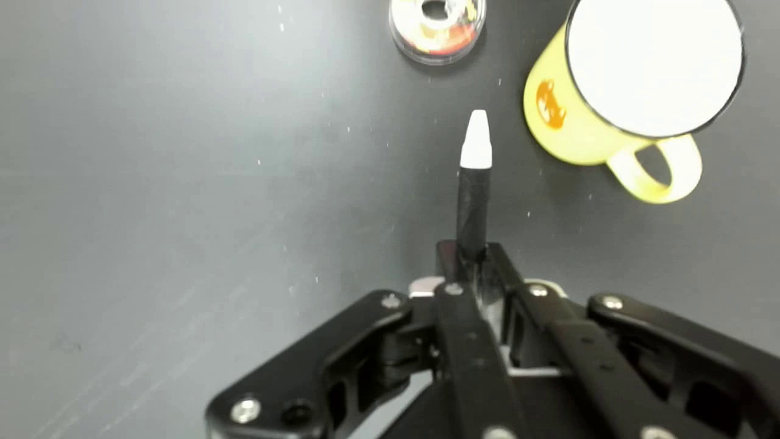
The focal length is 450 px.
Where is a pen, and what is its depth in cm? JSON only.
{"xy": [474, 201], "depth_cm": 16.4}
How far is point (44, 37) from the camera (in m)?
0.305
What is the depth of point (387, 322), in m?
0.112
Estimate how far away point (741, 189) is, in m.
0.318
